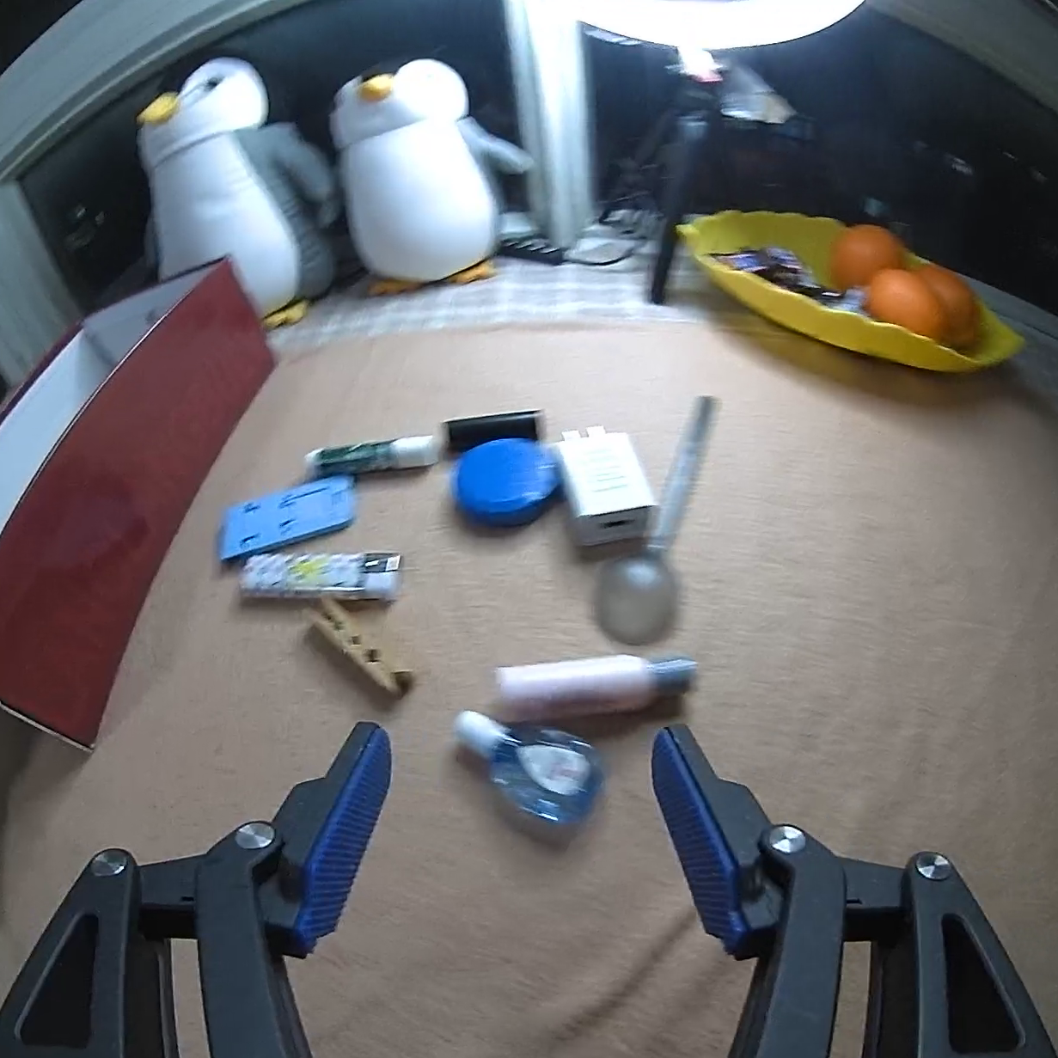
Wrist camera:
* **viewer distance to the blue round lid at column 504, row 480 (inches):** 9.7
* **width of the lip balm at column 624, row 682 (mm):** 20
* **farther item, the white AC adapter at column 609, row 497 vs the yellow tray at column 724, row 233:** yellow tray
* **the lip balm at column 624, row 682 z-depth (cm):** 18.7
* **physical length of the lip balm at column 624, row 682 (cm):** 7.3
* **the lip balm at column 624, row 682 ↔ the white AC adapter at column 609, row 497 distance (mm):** 83
